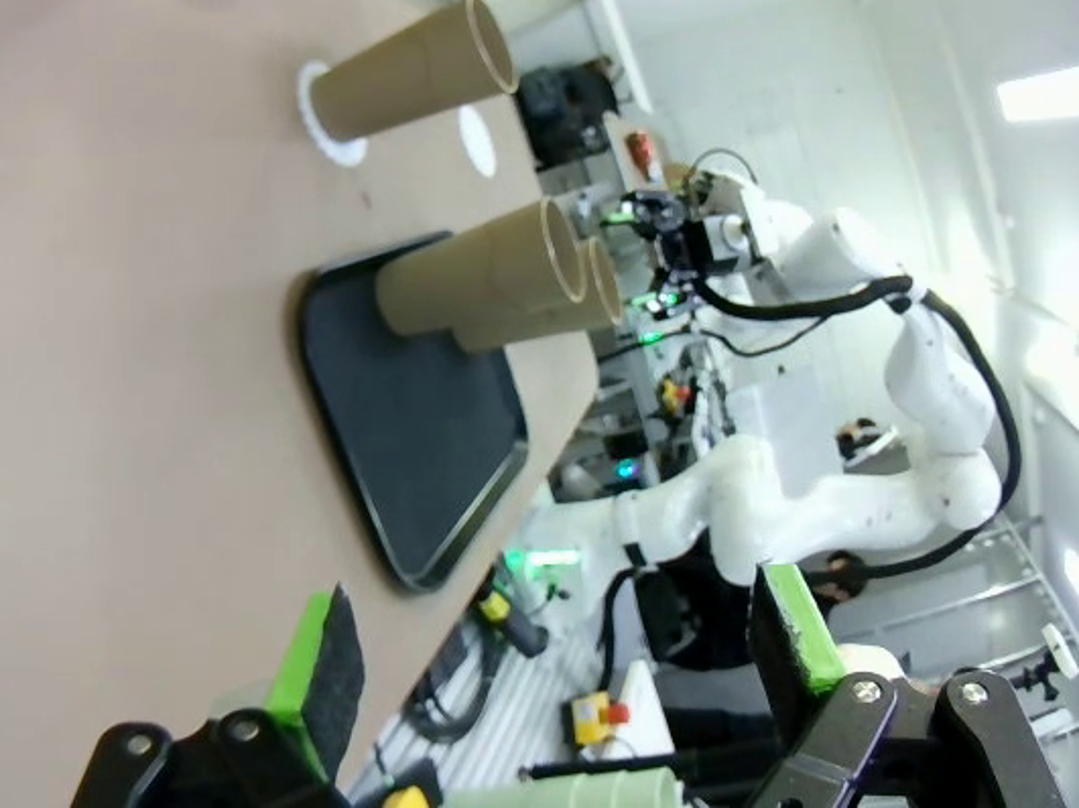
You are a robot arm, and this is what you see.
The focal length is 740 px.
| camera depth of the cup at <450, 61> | 0.539 m |
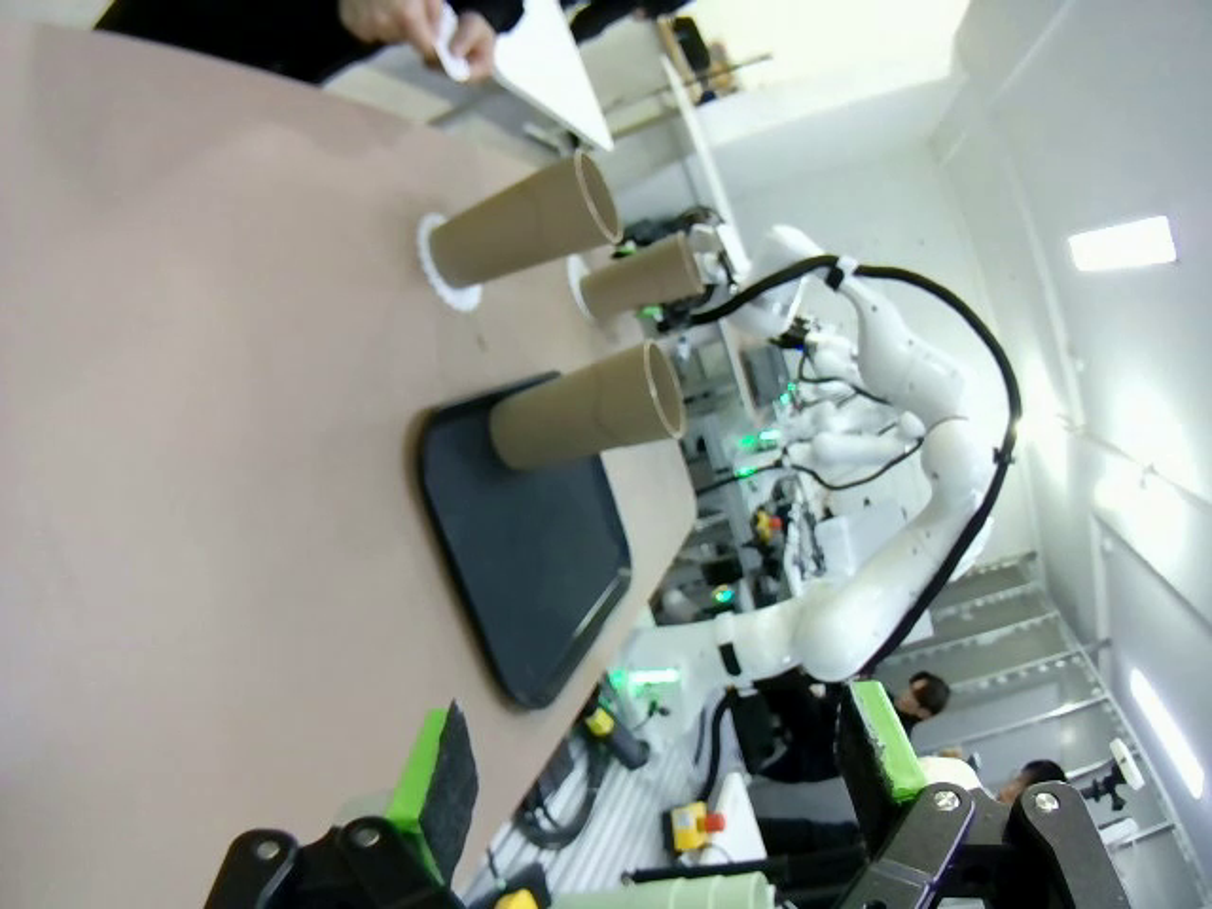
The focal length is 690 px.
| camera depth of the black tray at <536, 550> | 0.637 m |
